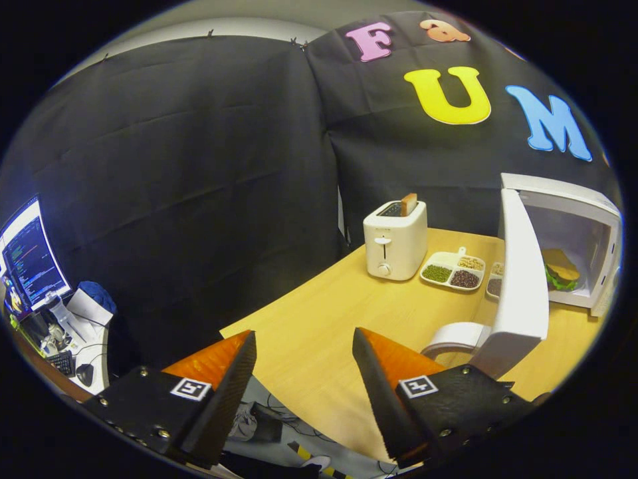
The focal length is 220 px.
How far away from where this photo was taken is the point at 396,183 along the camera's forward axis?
848mm

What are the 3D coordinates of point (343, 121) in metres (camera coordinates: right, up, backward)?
(0.123, 0.636, -0.879)

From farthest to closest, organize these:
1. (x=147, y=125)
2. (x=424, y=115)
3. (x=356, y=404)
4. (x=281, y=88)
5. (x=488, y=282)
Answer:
(x=281, y=88) > (x=424, y=115) > (x=147, y=125) > (x=488, y=282) > (x=356, y=404)

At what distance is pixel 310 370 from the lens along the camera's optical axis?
29.5 cm

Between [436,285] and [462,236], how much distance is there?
30.3cm

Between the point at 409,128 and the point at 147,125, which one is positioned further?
the point at 409,128

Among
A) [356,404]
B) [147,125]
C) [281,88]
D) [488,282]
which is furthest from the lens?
[281,88]

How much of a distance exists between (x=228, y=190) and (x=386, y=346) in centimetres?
73.5

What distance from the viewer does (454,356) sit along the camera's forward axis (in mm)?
248

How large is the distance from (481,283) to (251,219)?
76.0 cm

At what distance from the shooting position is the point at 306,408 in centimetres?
21.8

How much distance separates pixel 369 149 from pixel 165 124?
32.06 inches

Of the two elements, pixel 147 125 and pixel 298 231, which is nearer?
pixel 147 125

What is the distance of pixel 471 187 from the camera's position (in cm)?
62.7

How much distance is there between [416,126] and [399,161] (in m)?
0.195

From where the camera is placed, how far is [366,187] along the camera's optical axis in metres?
0.963

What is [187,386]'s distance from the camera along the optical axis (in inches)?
2.24

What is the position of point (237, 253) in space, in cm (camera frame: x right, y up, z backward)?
(-29.9, -5.6, -76.0)

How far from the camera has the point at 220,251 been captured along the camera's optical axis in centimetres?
71.8

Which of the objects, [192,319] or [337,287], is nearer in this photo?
[337,287]

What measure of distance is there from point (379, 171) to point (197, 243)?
79.3 cm

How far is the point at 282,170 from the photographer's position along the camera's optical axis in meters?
0.815

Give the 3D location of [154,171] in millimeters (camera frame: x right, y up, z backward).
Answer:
(-514, 255, -513)
